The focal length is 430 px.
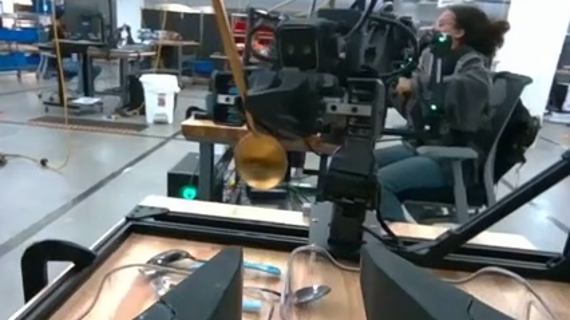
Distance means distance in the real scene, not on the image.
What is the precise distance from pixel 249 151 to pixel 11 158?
407.7 cm

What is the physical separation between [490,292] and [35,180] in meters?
3.501

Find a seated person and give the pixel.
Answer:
(464, 81)

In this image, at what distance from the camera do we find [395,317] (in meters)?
0.083

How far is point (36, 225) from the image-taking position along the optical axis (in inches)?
100.67

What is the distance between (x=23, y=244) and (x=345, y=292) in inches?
91.92

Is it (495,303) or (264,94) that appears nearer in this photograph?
(264,94)

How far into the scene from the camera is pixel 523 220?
3150mm

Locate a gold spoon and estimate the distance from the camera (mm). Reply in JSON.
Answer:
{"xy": [262, 158], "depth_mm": 395}

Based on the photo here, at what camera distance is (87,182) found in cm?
333.1

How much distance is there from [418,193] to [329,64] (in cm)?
141.4

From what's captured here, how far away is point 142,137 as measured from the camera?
473.2 cm

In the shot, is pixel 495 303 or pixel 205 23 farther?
pixel 205 23

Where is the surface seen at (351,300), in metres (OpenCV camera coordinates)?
(0.091, 0.194, 0.588)

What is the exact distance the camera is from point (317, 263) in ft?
2.244

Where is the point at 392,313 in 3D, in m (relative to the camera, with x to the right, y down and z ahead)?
(0.021, 0.030, 0.085)

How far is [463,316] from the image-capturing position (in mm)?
68

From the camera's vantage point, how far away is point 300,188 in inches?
104.72

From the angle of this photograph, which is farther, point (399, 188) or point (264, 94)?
point (399, 188)
